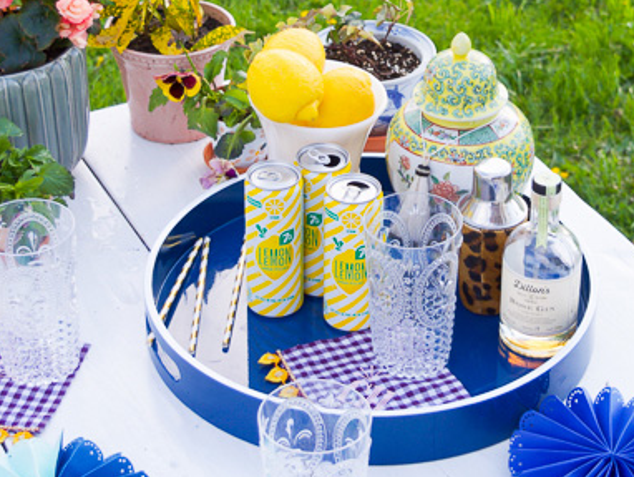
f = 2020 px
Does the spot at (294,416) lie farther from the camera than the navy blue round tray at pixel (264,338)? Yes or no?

no

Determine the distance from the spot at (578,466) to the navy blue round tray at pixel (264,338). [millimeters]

around 348 mm

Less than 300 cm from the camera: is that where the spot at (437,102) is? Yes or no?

yes

